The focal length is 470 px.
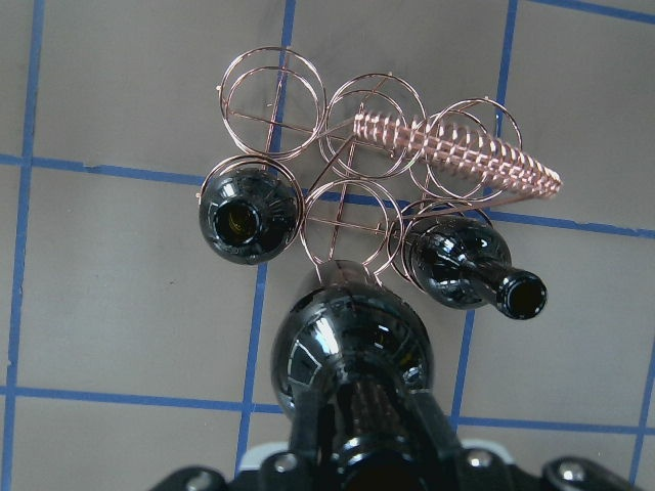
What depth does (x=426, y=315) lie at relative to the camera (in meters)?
0.53

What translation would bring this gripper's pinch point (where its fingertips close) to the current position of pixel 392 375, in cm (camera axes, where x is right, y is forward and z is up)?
(1.0, 0.7, 1.3)

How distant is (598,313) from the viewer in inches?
21.58

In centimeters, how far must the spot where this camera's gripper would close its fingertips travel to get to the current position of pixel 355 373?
1.6

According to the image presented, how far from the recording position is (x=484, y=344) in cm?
53.7

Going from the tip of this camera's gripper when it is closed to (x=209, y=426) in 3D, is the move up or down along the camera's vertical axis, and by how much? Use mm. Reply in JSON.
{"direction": "down", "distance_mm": 139}

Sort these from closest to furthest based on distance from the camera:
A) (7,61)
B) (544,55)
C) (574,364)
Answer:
(7,61) → (544,55) → (574,364)

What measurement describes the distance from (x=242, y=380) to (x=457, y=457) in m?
0.43

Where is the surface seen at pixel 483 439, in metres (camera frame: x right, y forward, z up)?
(0.174, 0.547, -0.228)

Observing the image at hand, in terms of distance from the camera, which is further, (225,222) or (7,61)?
(7,61)

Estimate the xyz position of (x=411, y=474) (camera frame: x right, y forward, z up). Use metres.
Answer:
(0.018, 0.111, -0.055)

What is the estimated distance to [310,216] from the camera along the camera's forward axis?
49.9cm

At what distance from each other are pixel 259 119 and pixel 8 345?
0.35 metres

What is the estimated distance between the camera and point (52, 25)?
0.46 metres

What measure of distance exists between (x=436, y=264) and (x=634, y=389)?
38.0 cm

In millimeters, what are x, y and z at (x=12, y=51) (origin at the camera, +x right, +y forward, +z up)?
(-313, 457, 186)

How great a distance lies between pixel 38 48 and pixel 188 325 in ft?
1.02

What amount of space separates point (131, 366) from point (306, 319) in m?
0.37

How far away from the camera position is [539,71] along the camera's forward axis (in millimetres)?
513

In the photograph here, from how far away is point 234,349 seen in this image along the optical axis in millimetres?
508

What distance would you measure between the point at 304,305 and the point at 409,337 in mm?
49

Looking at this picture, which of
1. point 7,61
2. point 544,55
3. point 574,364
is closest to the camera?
point 7,61

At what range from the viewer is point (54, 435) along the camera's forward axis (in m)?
0.50

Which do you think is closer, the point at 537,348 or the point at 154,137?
the point at 154,137

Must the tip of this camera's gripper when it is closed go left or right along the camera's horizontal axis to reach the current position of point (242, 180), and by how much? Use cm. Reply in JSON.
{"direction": "left", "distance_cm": 7.5}

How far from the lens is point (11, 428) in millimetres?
491

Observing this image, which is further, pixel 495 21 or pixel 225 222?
pixel 495 21
